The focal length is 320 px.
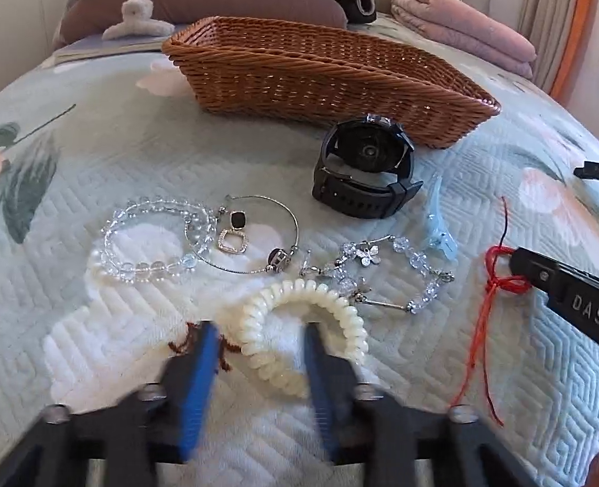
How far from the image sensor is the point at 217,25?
0.304m

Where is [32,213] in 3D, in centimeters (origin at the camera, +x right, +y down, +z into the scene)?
(-16.6, -2.0, 15.1)

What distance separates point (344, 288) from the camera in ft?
0.507

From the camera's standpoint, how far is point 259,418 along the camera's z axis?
0.107m

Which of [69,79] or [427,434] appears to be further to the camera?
[69,79]

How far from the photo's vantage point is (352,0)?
65.6 cm

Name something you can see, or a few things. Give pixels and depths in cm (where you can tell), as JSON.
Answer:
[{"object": "black watch", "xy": [366, 172], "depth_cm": 22.3}, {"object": "cream coil bracelet", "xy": [311, 308]}, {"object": "brown wicker basket", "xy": [322, 72], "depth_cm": 19.9}, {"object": "crystal butterfly bracelet", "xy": [384, 266]}, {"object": "clear bead bracelet", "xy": [149, 245]}, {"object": "pale blue clip", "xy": [439, 224], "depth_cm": 18.8}]

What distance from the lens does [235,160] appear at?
8.26 inches

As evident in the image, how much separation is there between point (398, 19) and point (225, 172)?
156.2cm

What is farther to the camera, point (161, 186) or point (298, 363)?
point (161, 186)

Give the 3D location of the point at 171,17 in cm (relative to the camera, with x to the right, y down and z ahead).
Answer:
(-23.7, -45.0, 48.5)

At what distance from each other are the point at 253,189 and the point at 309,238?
0.049m

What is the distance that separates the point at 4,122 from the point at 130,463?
1.265 ft

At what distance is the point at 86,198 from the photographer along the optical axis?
166 mm

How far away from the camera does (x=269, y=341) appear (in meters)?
0.129

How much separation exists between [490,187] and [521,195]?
0.043m

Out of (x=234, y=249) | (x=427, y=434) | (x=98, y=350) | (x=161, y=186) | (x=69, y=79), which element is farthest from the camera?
(x=69, y=79)

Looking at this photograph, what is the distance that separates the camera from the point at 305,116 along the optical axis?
0.822ft
